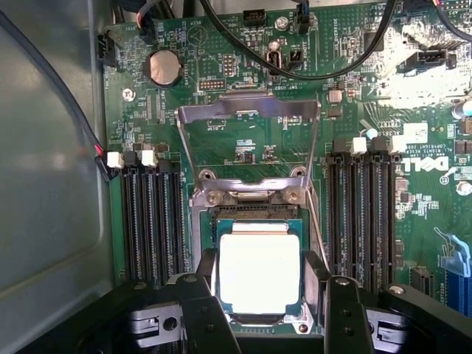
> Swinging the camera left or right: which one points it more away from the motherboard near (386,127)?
left
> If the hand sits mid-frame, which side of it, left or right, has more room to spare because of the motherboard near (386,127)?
left
